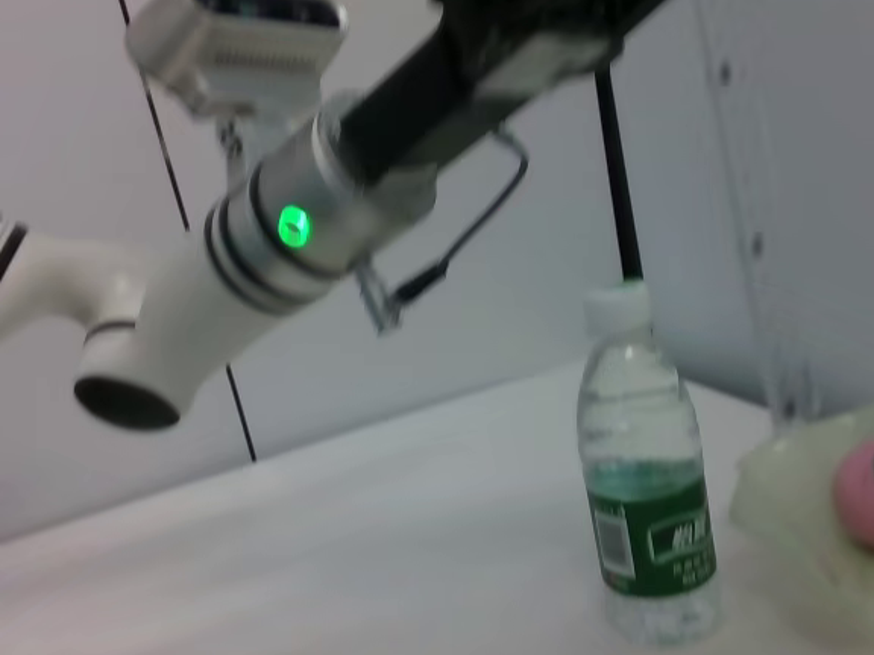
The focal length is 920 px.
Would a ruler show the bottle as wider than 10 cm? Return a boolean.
false

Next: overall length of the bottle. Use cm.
18.1 cm

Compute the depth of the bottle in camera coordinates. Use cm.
43.7 cm

